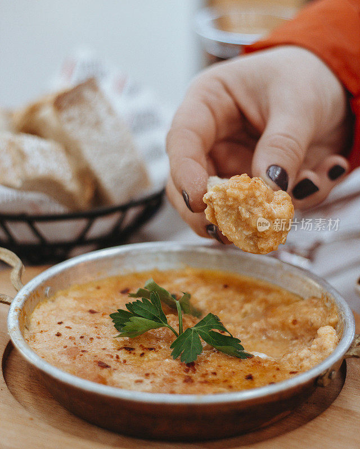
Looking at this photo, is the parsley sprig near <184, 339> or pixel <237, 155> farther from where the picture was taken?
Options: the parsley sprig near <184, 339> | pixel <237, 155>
pixel <237, 155>
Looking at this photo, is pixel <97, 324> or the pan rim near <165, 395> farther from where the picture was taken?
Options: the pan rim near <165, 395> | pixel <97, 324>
pixel <97, 324>
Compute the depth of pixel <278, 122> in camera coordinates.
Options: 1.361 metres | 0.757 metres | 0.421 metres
0.421 metres
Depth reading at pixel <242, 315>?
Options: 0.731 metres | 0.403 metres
0.403 metres
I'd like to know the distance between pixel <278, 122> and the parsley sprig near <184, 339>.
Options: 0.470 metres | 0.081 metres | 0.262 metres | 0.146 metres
0.146 metres
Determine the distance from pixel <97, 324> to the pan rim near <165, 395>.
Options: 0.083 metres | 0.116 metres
0.083 metres
